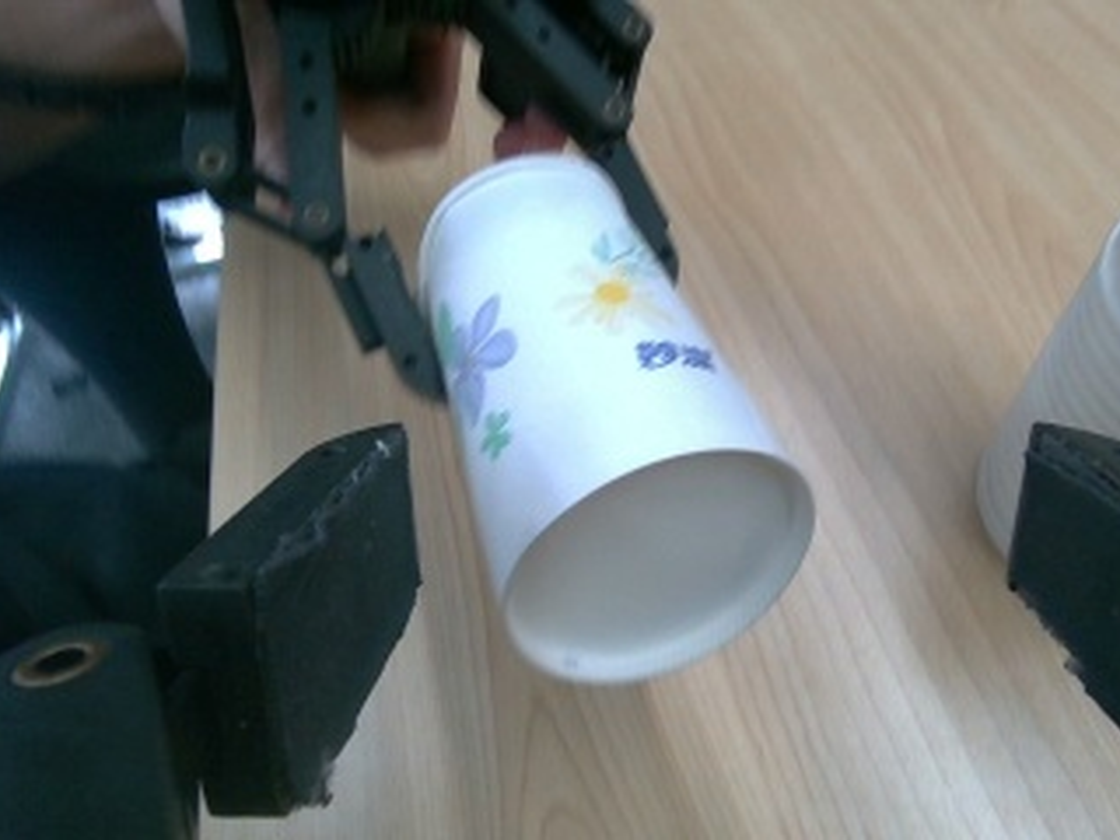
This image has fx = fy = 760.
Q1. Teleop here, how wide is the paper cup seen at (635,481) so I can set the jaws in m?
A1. 0.052m

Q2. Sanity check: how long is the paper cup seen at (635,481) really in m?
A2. 0.107m

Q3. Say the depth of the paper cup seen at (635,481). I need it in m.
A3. 0.123m

